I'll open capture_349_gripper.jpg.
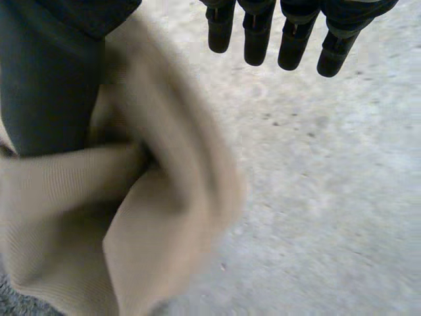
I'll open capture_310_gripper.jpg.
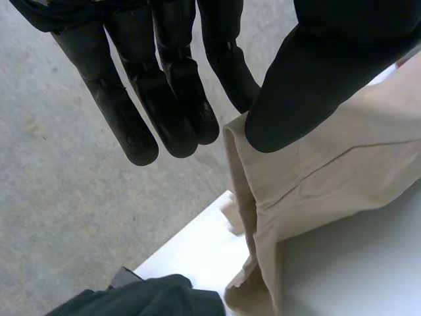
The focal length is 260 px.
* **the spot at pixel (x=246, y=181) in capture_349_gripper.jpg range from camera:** 544 millimeters.
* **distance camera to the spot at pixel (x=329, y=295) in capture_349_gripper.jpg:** 549 millimeters.
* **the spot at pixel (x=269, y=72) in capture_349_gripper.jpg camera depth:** 509 millimeters.
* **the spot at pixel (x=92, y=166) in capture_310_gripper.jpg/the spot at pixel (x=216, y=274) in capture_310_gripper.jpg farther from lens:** The spot at pixel (x=92, y=166) in capture_310_gripper.jpg.
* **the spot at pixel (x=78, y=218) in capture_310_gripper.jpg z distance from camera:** 600 millimeters.
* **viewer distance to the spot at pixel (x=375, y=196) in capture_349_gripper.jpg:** 510 millimeters.
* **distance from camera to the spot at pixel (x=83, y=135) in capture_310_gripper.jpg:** 607 millimeters.
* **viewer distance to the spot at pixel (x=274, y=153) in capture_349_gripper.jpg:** 528 millimeters.
